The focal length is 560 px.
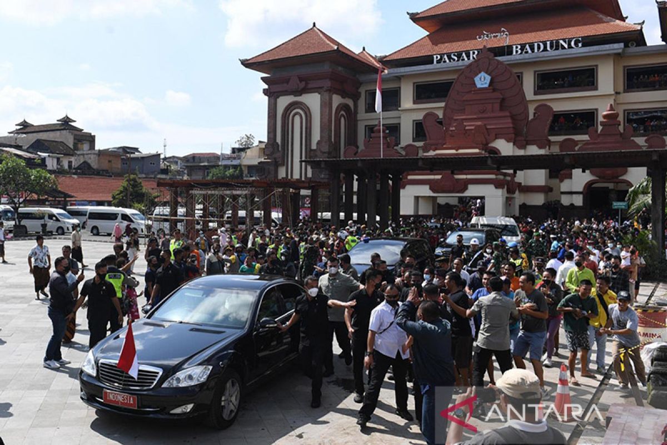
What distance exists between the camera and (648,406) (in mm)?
7043

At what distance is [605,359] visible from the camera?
9492 mm

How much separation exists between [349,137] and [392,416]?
139ft

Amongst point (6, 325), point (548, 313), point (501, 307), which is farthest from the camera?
point (6, 325)

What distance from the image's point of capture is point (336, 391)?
7.68 m

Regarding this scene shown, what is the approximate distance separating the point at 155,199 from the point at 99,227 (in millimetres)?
16571

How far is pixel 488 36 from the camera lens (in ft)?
142

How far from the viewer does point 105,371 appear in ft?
20.1

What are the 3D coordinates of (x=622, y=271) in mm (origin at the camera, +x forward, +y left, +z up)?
(12039, -6221, -1048)

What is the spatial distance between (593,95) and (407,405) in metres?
38.5

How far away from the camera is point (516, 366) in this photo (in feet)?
24.9

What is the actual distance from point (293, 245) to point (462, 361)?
29.3 ft

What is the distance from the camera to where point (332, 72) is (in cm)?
4469

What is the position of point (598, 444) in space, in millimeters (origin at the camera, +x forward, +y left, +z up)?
(5883, -2788, -2338)

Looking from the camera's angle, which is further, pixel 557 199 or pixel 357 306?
pixel 557 199

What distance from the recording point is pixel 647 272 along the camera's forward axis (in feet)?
61.1

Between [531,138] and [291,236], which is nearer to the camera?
[291,236]

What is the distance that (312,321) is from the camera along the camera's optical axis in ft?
23.2

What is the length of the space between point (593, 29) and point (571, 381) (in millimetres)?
37833

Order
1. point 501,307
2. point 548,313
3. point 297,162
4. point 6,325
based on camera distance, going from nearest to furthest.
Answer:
point 501,307
point 548,313
point 6,325
point 297,162

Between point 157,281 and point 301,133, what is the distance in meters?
37.8

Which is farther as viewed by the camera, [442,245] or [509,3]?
[509,3]

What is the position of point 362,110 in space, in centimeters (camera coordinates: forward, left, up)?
(4844, -248, 971)
